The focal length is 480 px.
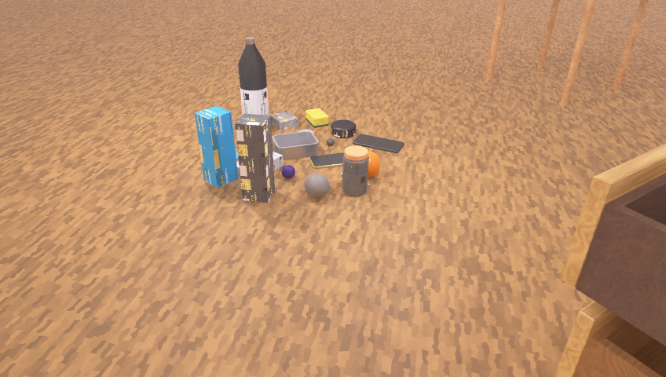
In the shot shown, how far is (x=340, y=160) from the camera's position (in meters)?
1.45

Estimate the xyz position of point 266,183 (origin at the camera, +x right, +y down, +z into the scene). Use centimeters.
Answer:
(-17.0, -1.3, 121.9)

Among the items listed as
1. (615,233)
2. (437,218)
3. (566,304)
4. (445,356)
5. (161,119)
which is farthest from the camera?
(161,119)

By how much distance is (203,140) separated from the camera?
1269mm

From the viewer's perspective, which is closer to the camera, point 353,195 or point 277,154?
point 353,195

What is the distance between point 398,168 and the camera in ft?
4.67

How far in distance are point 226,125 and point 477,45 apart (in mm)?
1915

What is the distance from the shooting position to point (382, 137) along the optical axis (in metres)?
1.59

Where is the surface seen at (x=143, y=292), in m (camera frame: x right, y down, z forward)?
(-0.381, 0.209, 0.958)

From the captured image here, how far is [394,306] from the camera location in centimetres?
93.2

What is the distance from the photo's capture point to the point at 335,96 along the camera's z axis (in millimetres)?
1957

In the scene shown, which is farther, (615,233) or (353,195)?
(353,195)

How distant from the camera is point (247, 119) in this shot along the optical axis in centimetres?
116.8

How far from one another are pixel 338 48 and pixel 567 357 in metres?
2.42

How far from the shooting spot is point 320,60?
2.41 meters

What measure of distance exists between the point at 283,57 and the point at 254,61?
0.97 m

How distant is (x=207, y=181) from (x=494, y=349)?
861mm

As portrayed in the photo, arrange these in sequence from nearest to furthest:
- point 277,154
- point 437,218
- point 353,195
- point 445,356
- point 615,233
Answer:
point 615,233 → point 445,356 → point 437,218 → point 353,195 → point 277,154

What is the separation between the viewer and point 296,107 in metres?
1.84

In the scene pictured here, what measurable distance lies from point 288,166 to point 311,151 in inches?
6.13

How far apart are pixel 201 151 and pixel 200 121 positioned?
9.3 cm

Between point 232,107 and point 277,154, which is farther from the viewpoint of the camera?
point 232,107

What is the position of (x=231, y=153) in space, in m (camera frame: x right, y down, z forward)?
(-0.278, -0.096, 1.305)
